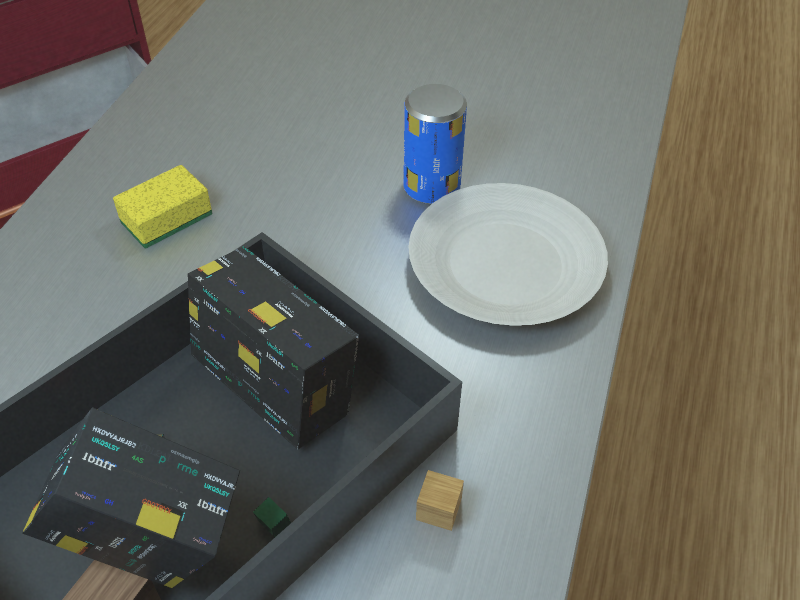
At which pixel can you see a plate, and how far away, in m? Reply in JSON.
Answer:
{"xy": [508, 254], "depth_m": 0.941}

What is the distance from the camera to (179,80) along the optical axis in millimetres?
1151

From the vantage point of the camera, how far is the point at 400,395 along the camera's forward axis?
82.0 cm

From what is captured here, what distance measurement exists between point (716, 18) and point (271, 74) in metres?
1.703

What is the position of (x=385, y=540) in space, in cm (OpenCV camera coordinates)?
(-1.2, 20.0, 72.8)

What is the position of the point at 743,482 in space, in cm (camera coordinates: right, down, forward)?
(57.6, 30.6, 146.9)

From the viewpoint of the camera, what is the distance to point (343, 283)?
3.008ft

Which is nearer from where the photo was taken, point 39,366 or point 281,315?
point 281,315

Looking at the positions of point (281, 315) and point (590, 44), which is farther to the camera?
point (590, 44)

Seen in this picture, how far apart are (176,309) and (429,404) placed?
0.260 m

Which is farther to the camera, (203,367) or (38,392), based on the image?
(203,367)

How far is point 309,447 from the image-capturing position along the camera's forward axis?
0.782 m

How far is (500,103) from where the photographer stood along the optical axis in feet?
3.688

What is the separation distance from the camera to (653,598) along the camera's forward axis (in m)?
1.337

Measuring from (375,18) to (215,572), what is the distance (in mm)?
837

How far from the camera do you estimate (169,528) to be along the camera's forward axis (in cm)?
59.5

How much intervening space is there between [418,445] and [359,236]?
0.297 m

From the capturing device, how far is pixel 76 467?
580mm
